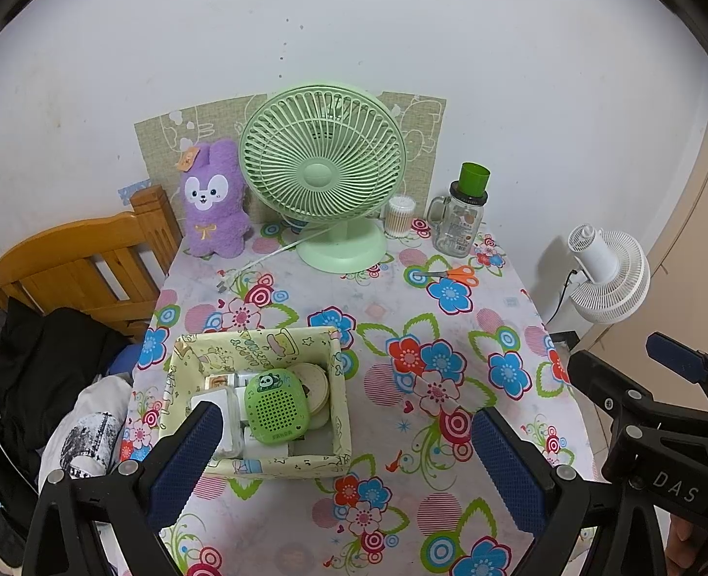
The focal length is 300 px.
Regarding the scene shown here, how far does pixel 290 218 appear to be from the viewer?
25.16 inches

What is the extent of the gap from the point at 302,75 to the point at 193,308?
44.9cm

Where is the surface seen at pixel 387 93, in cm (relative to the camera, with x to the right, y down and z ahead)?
(6.3, -35.9, 46.5)

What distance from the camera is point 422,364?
0.416 meters

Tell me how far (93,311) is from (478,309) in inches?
41.44

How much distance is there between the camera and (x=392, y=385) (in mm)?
392

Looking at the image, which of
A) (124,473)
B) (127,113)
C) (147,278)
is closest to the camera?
(124,473)

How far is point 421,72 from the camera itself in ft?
1.428

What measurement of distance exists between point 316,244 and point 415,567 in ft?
1.753

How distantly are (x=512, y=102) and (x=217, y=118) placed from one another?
57.9cm

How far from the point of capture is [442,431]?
34.8 centimetres

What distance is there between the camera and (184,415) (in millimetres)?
280

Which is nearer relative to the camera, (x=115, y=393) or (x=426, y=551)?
(x=426, y=551)

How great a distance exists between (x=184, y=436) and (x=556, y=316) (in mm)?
1452

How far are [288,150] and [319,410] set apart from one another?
1.008ft

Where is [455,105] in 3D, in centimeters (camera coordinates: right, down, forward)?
(19.9, -36.2, 48.6)

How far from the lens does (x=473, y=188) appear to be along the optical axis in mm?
477

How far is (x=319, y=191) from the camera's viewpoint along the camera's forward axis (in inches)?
14.58

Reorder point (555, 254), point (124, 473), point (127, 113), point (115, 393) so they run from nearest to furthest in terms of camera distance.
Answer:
point (124, 473) < point (127, 113) < point (115, 393) < point (555, 254)

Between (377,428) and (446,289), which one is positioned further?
(446,289)

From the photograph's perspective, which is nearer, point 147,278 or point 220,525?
point 220,525

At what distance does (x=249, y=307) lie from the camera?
47.0cm

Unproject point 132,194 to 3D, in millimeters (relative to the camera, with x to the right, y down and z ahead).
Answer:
(-482, -223, 505)
